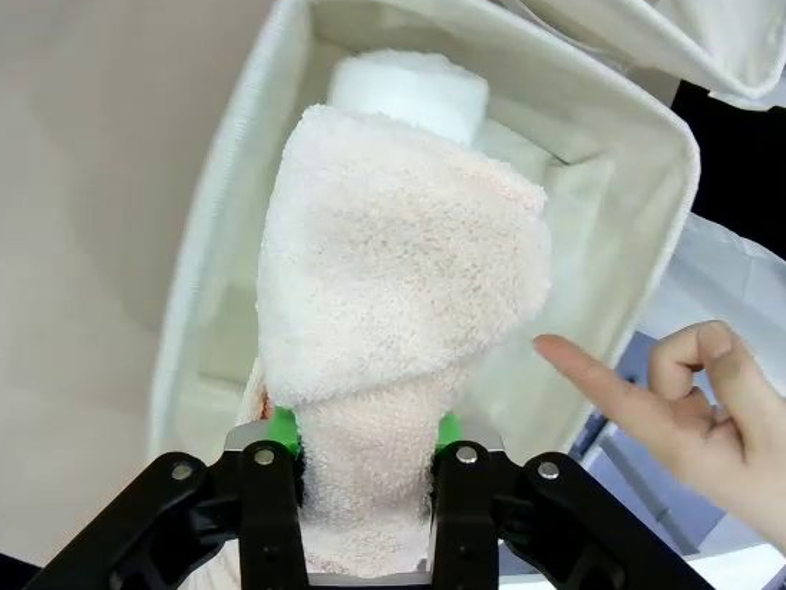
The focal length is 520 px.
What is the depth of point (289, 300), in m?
0.118
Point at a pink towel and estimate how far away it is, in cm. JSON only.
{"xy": [402, 270], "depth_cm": 11.4}
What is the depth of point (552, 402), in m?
0.308
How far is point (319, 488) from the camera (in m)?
0.120
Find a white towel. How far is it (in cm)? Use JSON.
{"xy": [409, 95], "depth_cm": 22.4}
